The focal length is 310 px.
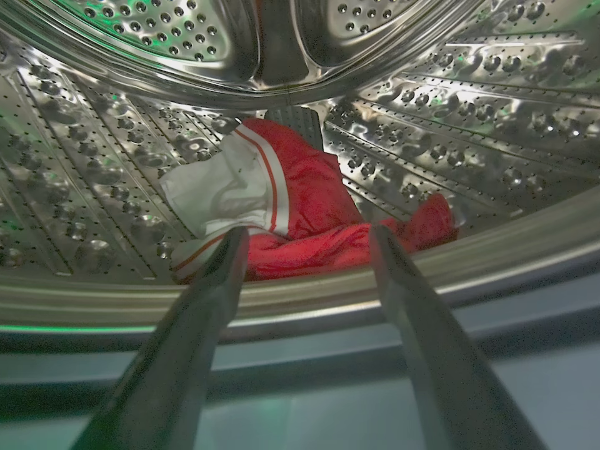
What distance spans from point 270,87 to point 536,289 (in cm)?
34.9

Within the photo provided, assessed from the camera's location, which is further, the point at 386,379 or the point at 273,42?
the point at 273,42

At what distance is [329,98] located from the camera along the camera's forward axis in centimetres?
37.7

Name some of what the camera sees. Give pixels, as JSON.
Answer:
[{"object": "perforated steel drum", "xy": [479, 94]}]

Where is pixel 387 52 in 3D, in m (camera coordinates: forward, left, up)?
(0.338, -0.098, 0.195)

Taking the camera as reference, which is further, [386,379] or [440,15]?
[440,15]

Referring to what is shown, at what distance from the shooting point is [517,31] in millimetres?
253

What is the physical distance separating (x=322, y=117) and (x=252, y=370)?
303 mm

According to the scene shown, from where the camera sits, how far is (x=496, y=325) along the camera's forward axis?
125 mm

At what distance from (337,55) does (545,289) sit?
0.33m

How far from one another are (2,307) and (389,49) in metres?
0.38

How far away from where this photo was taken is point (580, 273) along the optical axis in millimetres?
112

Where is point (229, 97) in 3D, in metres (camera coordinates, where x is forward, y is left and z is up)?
(0.358, 0.083, 0.147)

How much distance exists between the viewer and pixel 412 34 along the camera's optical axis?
321 mm

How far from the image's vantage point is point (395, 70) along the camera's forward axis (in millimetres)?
341

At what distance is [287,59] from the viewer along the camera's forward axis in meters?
0.35

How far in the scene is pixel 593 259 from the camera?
0.11 m
